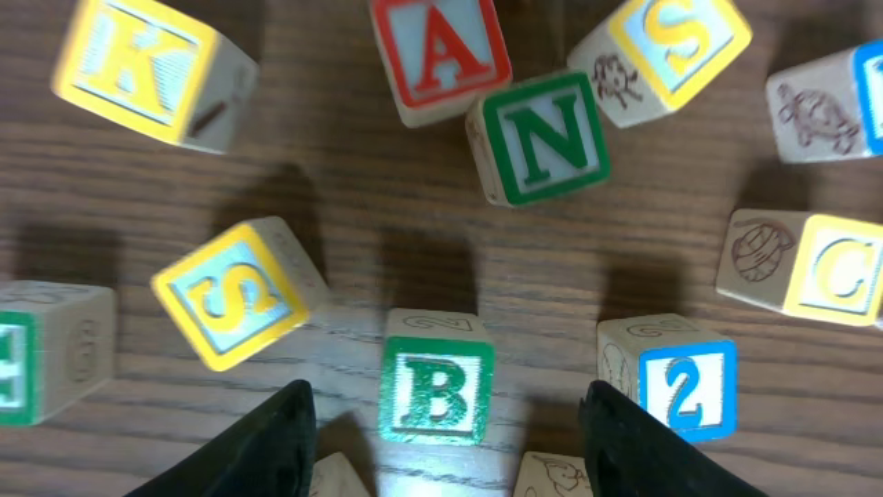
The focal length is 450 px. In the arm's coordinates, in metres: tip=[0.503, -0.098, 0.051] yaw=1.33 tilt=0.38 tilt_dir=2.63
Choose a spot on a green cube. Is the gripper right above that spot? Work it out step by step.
Green cube: at (534, 133)
Going straight down, the gripper lands at: (431, 366)
Error right in the picture ≈ 0.027 m
Error up in the picture ≈ 0.062 m
Picture right, in the arm's axes = (cos(yaw), sin(yaw)) = (cos(1.33), sin(1.33)) = (0.238, 0.971)
Picture up, in the arm's axes = (-sin(yaw), cos(yaw)) = (-0.971, 0.238)
Move = error right · picture right + error up · picture up = 0.027 · (0.238, 0.971) + 0.062 · (-0.971, 0.238) = (-0.054, 0.041) m
Goal = tip + move = (0.503, -0.098) + (-0.054, 0.041) = (0.449, -0.057) m
Distance to move = √((-0.054)² + 0.041²) = 0.068 m
Lined up (within 0.02 m)? 0.068 ≥ 0.02, so no
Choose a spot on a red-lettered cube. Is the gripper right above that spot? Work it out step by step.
Red-lettered cube: at (439, 35)
Going straight down, the gripper lands at: (431, 366)
Error right in the picture ≈ 0.002 m
Error up in the picture ≈ 0.086 m
Picture right, in the arm's axes = (cos(yaw), sin(yaw)) = (cos(1.33), sin(1.33)) = (0.238, 0.971)
Picture up, in the arm's axes = (-sin(yaw), cos(yaw)) = (-0.971, 0.238)
Move = error right · picture right + error up · picture up = 0.002 · (0.238, 0.971) + 0.086 · (-0.971, 0.238) = (-0.083, 0.022) m
Goal = tip + move = (0.503, -0.098) + (-0.083, 0.022) = (0.420, -0.076) m
Distance to move = √((-0.083)² + 0.022²) = 0.086 m
Lined up (within 0.02 m)? 0.086 ≥ 0.02, so no
